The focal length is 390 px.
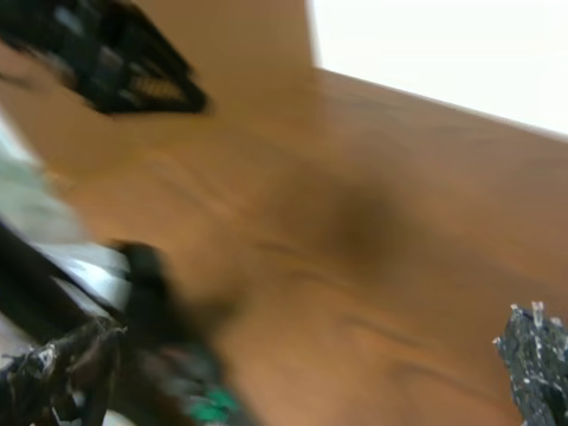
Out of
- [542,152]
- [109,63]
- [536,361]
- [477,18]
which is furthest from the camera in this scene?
[477,18]

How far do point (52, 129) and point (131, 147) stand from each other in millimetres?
178

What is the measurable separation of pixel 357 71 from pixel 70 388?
3.659 feet

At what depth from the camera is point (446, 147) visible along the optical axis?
0.755 metres

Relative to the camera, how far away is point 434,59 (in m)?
0.852

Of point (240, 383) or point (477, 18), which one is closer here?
point (240, 383)

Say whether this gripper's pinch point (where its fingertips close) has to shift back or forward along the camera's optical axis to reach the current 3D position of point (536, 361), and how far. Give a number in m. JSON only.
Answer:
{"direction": "back", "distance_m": 0.017}

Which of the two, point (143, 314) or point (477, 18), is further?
point (477, 18)

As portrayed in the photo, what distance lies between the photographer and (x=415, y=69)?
90.7 cm

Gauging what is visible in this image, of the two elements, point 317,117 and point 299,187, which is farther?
point 317,117

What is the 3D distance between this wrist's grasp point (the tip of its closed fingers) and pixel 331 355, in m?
0.424

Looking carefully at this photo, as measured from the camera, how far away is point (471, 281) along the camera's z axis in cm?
52.0

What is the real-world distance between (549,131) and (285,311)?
0.618 meters

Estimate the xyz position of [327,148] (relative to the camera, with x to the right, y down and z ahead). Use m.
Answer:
(0.097, -0.143, 0.849)

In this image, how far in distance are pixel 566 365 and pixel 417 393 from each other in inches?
16.26

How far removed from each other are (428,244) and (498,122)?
0.382 m

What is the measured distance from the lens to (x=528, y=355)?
8.1 centimetres

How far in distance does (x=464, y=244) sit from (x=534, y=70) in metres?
0.391

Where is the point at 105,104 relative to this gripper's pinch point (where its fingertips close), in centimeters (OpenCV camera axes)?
(-13.3, -11.3, 18.8)

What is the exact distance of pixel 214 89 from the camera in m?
1.050

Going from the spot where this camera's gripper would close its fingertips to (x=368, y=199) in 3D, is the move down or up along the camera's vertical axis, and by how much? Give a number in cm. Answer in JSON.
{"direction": "up", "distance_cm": 5.9}

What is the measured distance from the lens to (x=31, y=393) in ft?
0.222

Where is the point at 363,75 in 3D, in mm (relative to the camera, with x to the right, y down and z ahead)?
(223, -384, 1058)

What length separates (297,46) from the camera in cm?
111.2

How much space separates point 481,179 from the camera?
0.665 meters

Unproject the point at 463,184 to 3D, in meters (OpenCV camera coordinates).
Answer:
(0.318, -0.051, 0.665)

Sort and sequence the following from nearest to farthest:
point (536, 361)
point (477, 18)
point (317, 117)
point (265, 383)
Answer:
point (536, 361) < point (265, 383) < point (477, 18) < point (317, 117)
